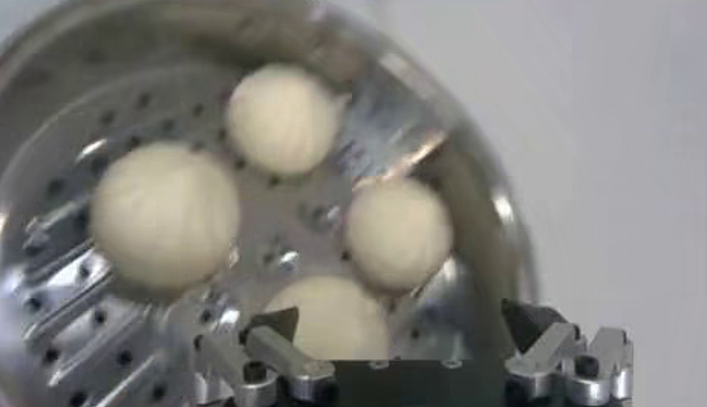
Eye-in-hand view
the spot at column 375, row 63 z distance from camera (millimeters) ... 342
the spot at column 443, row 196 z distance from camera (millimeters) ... 353
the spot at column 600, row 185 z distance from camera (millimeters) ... 456
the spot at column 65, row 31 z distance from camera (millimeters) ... 235
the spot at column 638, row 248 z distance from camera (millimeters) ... 422
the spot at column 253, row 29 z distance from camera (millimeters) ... 326
